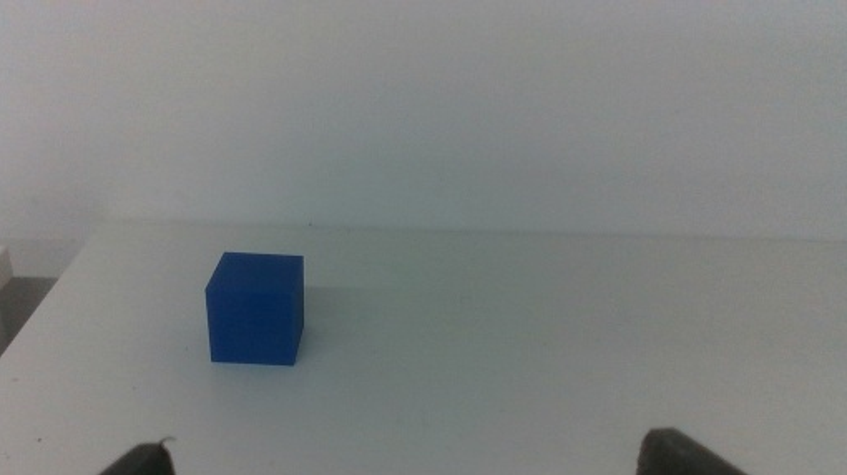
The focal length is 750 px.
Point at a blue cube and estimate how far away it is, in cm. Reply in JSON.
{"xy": [254, 291], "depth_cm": 43.2}
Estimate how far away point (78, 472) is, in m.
0.370
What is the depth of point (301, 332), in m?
0.482
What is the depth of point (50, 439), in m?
0.391
